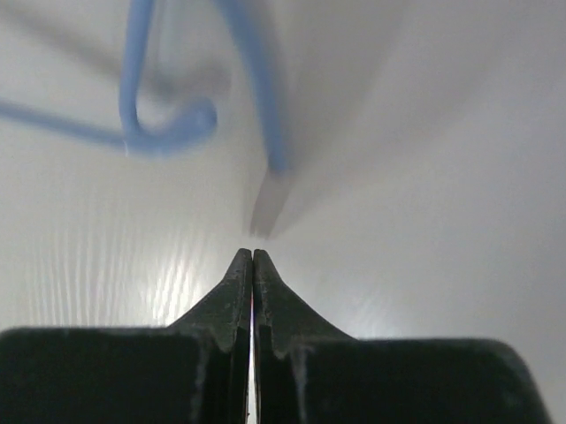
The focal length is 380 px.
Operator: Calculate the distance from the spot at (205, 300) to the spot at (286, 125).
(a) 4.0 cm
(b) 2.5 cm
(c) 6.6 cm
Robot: c
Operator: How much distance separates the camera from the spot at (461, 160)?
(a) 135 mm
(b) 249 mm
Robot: a
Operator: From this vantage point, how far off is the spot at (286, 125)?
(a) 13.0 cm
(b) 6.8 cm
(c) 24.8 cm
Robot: a
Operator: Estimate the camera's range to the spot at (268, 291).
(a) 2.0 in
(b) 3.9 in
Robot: b
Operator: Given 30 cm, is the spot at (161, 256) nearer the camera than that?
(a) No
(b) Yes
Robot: b
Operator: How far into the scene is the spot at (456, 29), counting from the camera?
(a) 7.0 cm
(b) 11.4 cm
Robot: b
